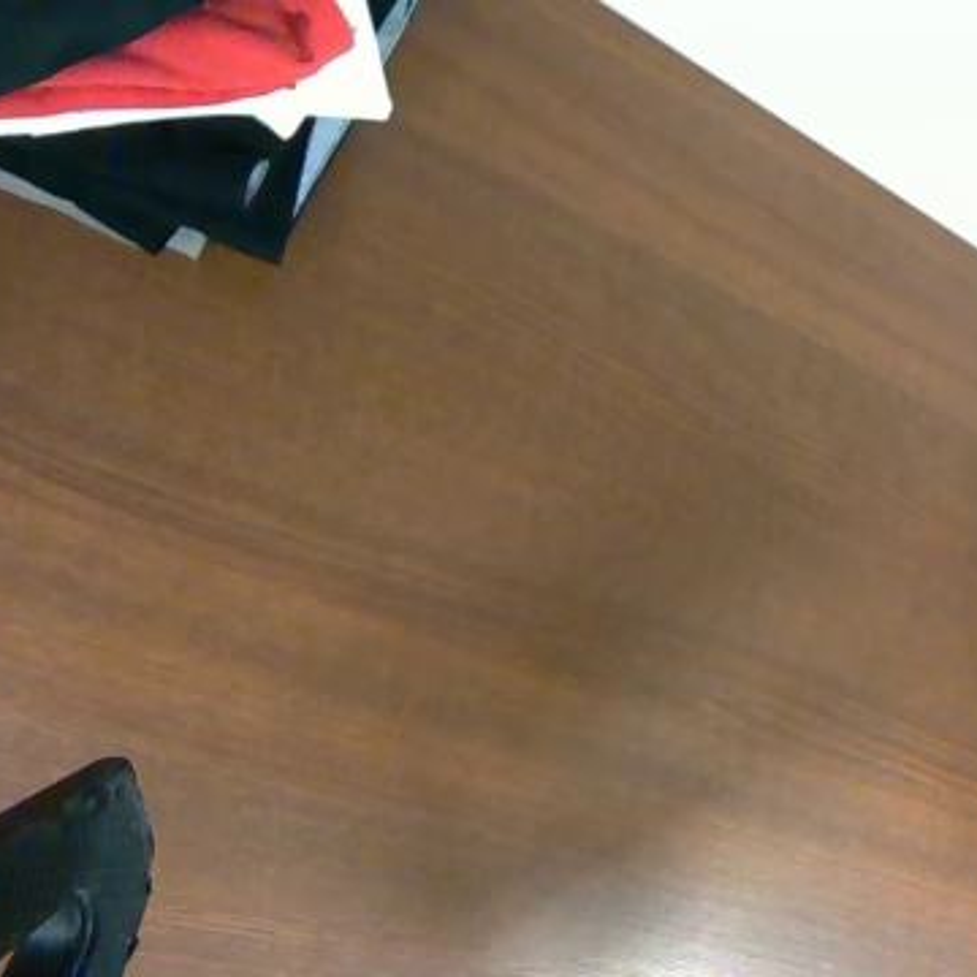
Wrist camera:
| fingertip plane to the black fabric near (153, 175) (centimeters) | 36.1 |
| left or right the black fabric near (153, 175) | left |
